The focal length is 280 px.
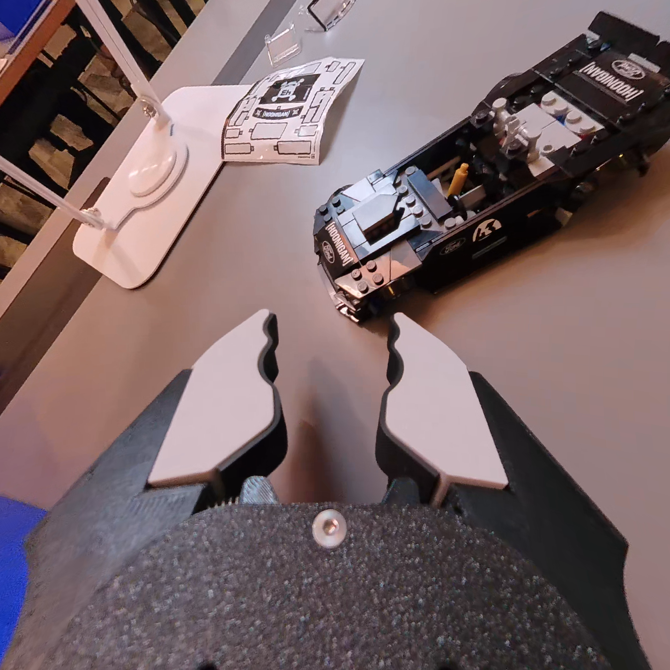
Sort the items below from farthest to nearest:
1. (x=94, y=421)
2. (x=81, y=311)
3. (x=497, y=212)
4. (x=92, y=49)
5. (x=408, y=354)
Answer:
(x=92, y=49) > (x=81, y=311) > (x=94, y=421) > (x=497, y=212) > (x=408, y=354)

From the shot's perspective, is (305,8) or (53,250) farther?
(53,250)

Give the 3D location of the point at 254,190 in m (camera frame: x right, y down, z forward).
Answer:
(-0.065, -0.118, 0.229)

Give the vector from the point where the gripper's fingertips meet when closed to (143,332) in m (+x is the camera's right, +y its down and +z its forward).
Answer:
(-0.155, 0.008, 0.087)

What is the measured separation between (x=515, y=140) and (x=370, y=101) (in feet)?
0.448

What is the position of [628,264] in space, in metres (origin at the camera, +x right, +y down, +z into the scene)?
(0.125, -0.030, 0.120)

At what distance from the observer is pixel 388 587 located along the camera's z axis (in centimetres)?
4.3

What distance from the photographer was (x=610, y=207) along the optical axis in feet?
0.423

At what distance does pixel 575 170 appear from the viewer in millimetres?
112

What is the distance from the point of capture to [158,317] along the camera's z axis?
0.228 meters

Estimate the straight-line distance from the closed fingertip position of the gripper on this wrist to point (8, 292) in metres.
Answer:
0.461

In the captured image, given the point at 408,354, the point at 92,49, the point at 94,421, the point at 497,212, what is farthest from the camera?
the point at 92,49

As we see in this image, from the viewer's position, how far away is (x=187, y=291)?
225 mm

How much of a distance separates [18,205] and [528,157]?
151.71 inches

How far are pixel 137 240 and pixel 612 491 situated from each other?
36.3cm

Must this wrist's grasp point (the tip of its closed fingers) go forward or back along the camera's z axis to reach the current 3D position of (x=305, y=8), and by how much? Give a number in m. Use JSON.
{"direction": "forward", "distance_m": 0.138}

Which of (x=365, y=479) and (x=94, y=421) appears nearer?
(x=365, y=479)

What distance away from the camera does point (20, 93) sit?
1.011m

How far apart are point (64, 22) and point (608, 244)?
5.837 feet

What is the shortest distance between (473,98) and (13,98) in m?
1.644

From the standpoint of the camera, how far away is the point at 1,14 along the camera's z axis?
3.086ft

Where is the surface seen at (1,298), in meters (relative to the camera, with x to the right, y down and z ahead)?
(-0.422, -0.046, 0.356)

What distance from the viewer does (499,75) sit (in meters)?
0.172

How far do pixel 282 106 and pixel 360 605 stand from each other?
0.296 metres

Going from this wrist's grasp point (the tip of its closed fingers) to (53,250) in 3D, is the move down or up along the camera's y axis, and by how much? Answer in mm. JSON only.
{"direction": "up", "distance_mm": 94}

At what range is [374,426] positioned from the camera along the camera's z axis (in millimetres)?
141

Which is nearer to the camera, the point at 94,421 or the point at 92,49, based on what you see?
the point at 94,421
